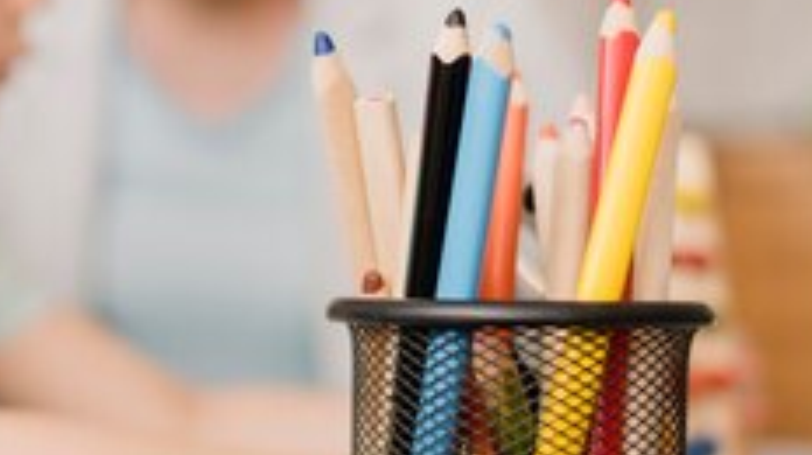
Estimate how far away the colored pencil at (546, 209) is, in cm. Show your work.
Opposite edges: (546, 122), (538, 294)
Actual size across the line of sight: about 4.3 cm
Size in pixels = sqrt((546 - 538)^2 + (294 - 122)^2) = 172 px
Focal length: about 1820 px
Distance from the camera = focal length * actual size / size in pixels = 1820 * 4.3 / 172 = 45.5 cm
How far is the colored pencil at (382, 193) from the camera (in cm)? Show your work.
Opposite edges: (375, 93), (401, 294)
Actual size across the line of sight: about 5.4 cm
Size in pixels = sqrt((401 - 375)^2 + (294 - 93)^2) = 203 px
Distance from the camera = focal length * actual size / size in pixels = 1820 * 5.4 / 203 = 48.4 cm
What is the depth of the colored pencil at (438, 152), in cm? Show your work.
Opposite edges: (456, 6), (420, 298)
Actual size across the line of sight: about 7.3 cm
Size in pixels = sqrt((456 - 420)^2 + (298 - 6)^2) = 294 px
Distance from the camera = focal length * actual size / size in pixels = 1820 * 7.3 / 294 = 45.2 cm
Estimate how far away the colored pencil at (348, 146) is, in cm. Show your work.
Opposite edges: (323, 31), (372, 293)
Actual size across the line of sight: about 7.2 cm
Size in pixels = sqrt((372 - 323)^2 + (293 - 31)^2) = 267 px
Distance from the camera = focal length * actual size / size in pixels = 1820 * 7.2 / 267 = 49.1 cm
